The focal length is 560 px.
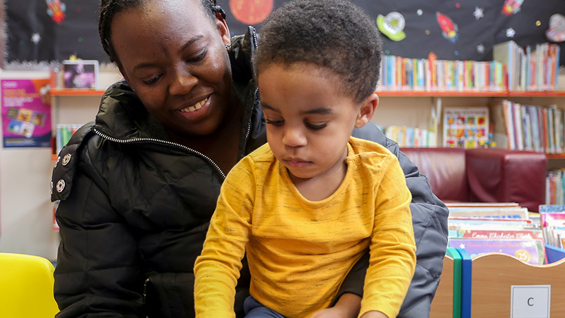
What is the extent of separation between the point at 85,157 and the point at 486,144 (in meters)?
4.03

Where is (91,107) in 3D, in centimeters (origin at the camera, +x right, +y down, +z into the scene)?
(-153, -41, 444)

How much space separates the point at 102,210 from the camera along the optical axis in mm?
1066

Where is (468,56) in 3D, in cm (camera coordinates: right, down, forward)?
(148, -82, 456)

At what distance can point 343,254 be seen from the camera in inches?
35.2

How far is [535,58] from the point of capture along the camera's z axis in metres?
4.36

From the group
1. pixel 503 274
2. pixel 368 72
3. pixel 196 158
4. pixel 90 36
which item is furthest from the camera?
pixel 90 36

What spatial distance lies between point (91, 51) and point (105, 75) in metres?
0.21

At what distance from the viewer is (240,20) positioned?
4.47m

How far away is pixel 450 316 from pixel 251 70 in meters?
0.96

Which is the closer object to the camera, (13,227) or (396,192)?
(396,192)

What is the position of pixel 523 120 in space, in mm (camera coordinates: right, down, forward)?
(1843, -294, 4356)

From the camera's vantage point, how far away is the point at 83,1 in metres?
4.31

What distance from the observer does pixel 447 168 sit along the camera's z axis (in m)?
3.95

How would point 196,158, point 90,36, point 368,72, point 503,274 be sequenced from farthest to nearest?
point 90,36 > point 503,274 > point 196,158 > point 368,72

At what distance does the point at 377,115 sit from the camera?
181 inches

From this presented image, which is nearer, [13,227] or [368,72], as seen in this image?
[368,72]

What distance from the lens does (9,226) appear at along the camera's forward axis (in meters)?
4.42

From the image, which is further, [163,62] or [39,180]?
[39,180]

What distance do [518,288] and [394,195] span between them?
3.07 ft

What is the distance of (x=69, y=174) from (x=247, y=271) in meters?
0.38

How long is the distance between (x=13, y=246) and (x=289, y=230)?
4.23 m

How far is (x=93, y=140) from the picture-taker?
1.10m
